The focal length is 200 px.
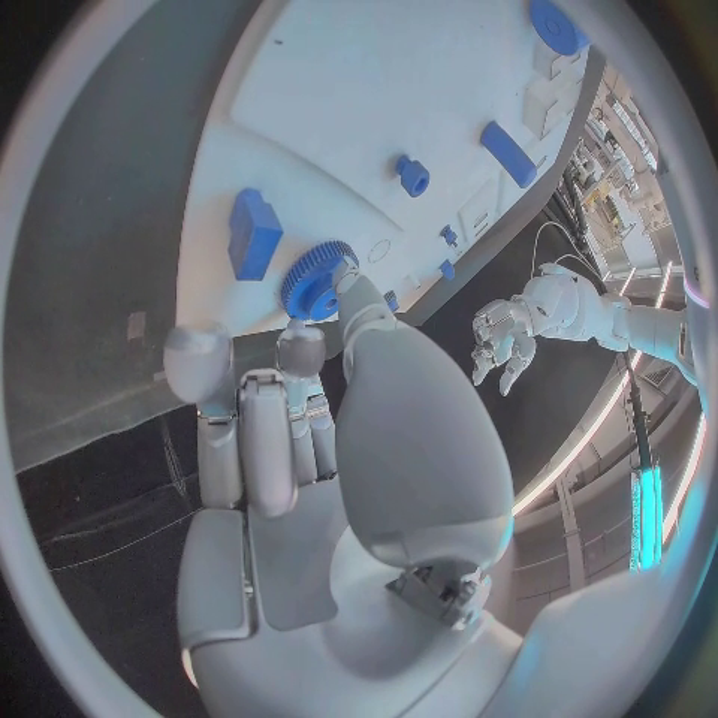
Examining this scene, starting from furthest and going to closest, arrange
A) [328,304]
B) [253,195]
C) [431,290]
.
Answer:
[431,290] → [328,304] → [253,195]

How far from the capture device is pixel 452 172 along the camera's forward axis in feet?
0.34

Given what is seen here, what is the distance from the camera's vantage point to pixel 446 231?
19.5 centimetres

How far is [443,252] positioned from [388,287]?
101 millimetres

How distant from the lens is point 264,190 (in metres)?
0.07

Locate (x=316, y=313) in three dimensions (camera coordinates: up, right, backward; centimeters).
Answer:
(2.5, -2.4, -13.4)

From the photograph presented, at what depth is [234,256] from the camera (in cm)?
6.7

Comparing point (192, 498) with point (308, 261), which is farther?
point (192, 498)

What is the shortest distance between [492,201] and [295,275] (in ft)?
0.82

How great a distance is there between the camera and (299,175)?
7.3 cm

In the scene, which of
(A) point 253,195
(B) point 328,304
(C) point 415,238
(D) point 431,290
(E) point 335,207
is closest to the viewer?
(A) point 253,195

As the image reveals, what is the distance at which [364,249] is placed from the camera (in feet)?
0.49

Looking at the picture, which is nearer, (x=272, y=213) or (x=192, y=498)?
(x=272, y=213)

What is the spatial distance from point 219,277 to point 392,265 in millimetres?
164

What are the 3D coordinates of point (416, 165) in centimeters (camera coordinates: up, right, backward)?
(7.2, 3.0, -7.4)

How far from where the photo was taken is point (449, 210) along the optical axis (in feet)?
0.55

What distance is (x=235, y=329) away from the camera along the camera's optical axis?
0.432ft

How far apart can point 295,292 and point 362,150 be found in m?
0.07

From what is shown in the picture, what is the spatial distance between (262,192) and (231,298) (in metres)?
0.06

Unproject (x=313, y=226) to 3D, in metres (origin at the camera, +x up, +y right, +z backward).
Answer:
(0.059, -0.022, -0.102)

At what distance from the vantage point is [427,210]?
0.14m

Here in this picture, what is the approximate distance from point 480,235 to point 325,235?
11.91 inches

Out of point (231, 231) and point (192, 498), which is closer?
point (231, 231)
